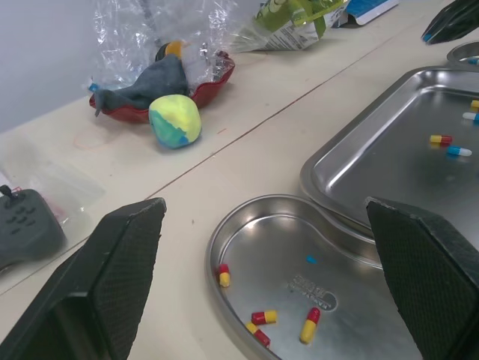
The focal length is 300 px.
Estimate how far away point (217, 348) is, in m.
0.195
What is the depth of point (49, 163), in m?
0.430
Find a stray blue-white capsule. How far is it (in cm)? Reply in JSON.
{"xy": [454, 150], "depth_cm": 29.3}
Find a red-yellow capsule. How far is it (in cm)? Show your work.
Position in the image: (308, 331)
Endpoints: (304, 343), (317, 307)
Size in pixels = sqrt((317 - 304)^2 + (343 - 307)^2) = 38 px
Actual size ≈ 2.4 cm
Depth = focal length * actual size / size in pixels = 300 * 2.4 / 38 = 18.9 cm
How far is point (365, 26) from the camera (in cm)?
62.4
